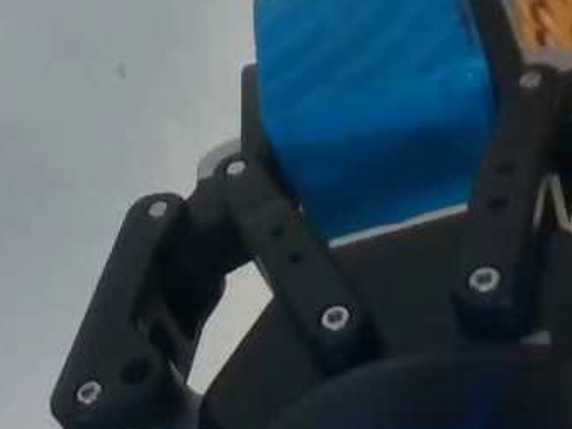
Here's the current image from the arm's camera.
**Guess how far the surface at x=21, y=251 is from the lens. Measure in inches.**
Looks like 18.4in.

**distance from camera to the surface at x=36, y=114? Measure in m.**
I'd estimate 0.415m.

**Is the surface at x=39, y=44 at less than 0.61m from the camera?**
yes

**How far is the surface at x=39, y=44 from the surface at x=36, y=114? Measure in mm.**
That's roughly 34mm.

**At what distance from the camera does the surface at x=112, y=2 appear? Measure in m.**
Looks like 0.385m.

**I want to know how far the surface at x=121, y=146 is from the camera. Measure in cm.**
The depth is 43.3cm.

